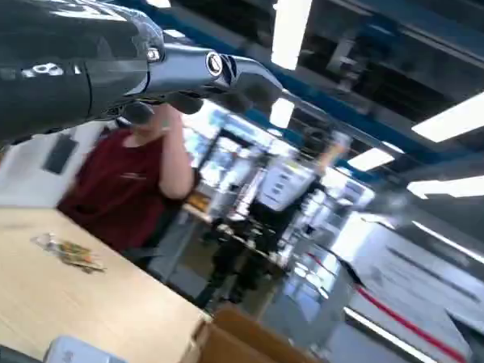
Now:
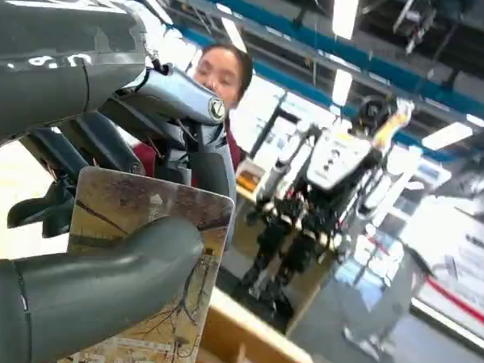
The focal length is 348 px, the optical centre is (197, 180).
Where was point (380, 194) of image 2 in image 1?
[322, 214]
